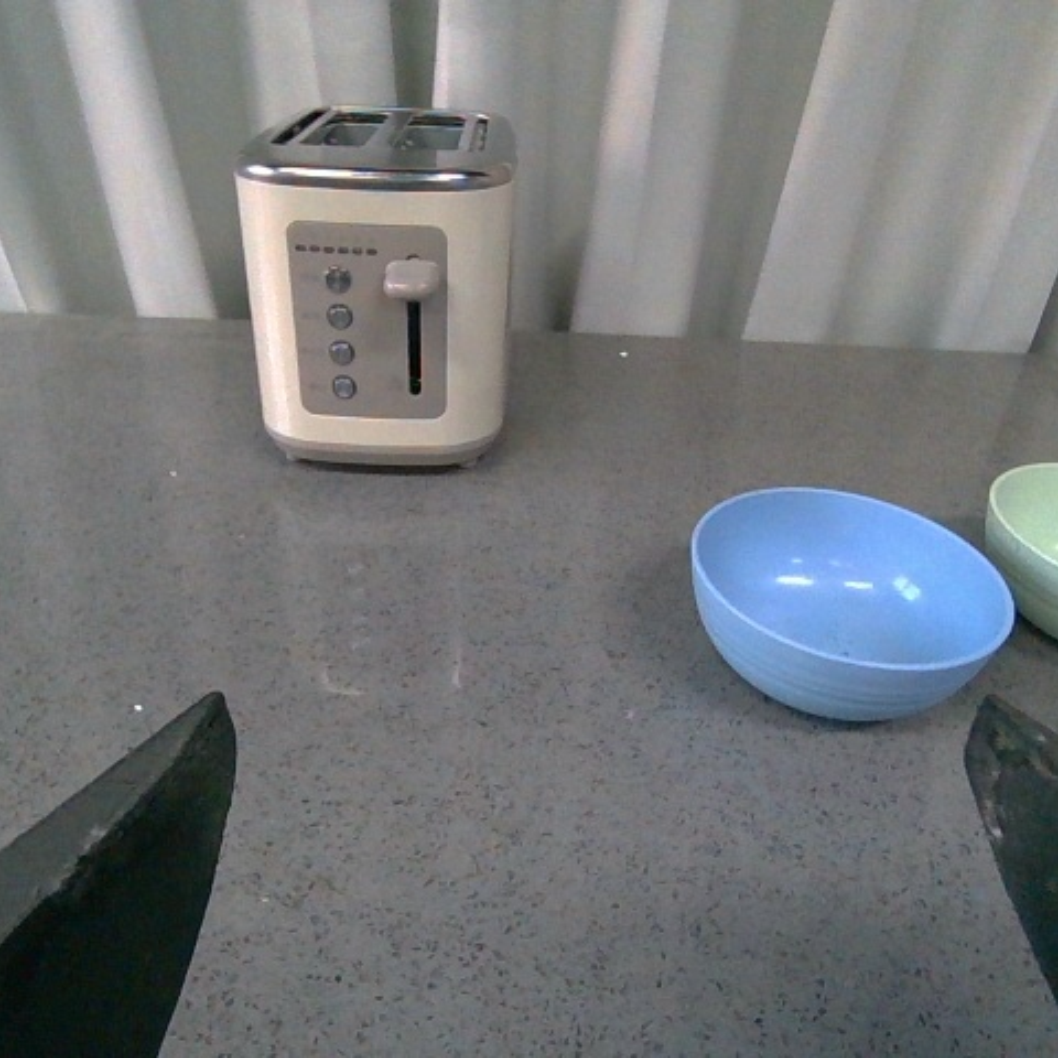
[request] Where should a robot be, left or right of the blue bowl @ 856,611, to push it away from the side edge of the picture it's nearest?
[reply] right
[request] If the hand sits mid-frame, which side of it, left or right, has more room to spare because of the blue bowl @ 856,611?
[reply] left
